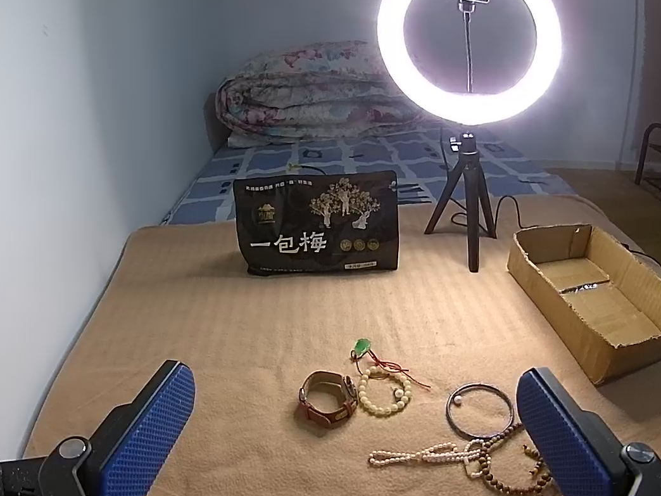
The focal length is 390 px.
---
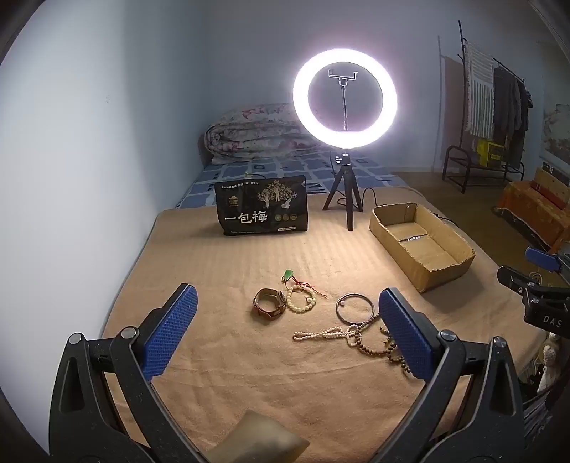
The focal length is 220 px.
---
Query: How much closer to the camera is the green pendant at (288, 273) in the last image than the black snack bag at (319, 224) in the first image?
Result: 4.2 in
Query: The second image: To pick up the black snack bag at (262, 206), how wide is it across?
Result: 5.6 in
